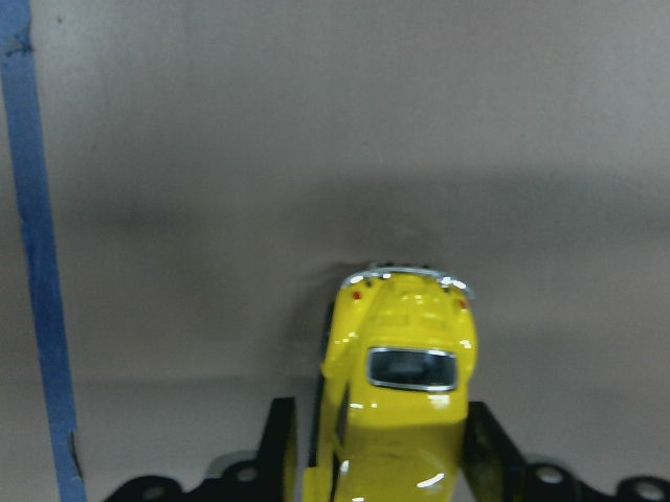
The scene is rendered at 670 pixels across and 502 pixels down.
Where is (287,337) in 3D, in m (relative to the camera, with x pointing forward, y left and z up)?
(0.168, 0.018, -0.030)

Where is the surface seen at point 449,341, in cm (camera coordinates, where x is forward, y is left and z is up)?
(14.0, -3.2, -2.7)

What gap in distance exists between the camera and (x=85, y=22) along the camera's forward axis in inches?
5.47

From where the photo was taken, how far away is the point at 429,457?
0.454 ft

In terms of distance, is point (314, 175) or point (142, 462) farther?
point (142, 462)

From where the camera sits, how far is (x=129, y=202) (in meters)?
0.154

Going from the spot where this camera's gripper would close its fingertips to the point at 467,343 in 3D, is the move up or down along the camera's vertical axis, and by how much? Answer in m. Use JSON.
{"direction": "up", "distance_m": 0.031}

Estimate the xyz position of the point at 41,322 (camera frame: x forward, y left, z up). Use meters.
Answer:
(0.164, 0.101, -0.025)

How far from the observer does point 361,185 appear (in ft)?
0.507

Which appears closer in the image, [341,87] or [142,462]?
[341,87]

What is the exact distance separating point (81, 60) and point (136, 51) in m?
0.017

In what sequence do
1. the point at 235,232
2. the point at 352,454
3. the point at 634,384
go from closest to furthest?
the point at 352,454 → the point at 235,232 → the point at 634,384

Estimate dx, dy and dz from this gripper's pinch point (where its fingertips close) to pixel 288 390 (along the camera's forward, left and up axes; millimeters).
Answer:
(14, 30, 8)

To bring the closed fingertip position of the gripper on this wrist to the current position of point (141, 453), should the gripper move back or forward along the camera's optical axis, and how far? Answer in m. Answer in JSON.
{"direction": "forward", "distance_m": 0.019}

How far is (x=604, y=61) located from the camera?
14.7 cm

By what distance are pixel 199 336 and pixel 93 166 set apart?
0.065 metres

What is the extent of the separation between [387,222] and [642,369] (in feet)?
0.366

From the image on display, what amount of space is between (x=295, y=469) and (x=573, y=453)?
0.356 feet

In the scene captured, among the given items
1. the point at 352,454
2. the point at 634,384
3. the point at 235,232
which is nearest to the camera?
the point at 352,454

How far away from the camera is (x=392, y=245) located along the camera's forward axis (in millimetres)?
160

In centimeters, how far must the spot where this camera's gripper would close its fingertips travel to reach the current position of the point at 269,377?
4.1

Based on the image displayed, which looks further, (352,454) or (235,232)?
(235,232)

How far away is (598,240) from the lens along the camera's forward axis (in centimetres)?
16.3

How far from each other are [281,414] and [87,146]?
0.330ft

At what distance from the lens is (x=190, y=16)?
5.50 inches

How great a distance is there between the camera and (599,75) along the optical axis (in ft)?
0.487

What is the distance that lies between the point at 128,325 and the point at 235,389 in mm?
43
